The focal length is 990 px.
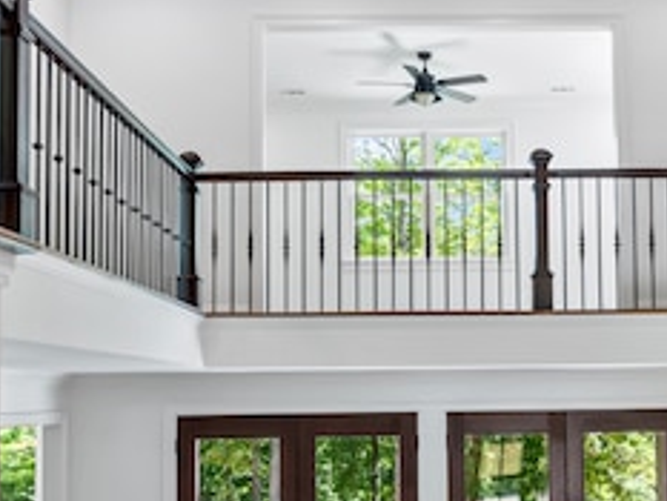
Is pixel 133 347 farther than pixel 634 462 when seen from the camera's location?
No

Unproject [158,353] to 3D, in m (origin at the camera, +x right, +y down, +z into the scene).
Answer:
(-0.88, 0.54, 5.21)

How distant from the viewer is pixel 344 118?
10.9m

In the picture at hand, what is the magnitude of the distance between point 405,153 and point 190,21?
3686 mm

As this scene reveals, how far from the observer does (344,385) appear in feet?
24.8

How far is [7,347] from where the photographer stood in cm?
414

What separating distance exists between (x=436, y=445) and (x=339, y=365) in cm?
170

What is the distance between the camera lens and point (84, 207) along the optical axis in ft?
14.7

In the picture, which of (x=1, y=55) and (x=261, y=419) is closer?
(x=1, y=55)

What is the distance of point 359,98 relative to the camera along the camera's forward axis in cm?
1074

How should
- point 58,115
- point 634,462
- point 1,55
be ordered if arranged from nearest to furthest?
1. point 1,55
2. point 58,115
3. point 634,462

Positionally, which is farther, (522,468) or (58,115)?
(522,468)

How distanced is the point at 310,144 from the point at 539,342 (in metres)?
5.49

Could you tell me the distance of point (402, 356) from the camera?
6.05 meters

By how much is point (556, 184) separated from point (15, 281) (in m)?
7.70

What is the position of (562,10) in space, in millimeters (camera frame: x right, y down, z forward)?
(1798, -1859, 7714)

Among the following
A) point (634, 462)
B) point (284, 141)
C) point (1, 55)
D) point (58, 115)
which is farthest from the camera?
point (284, 141)

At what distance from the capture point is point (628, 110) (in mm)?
7530

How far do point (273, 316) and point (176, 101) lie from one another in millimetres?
2401

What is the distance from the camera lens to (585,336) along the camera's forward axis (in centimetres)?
597

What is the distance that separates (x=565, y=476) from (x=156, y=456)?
312cm

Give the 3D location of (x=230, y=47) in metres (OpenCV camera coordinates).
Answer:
(-0.75, -1.54, 7.91)

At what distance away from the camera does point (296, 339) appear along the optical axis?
6.19m
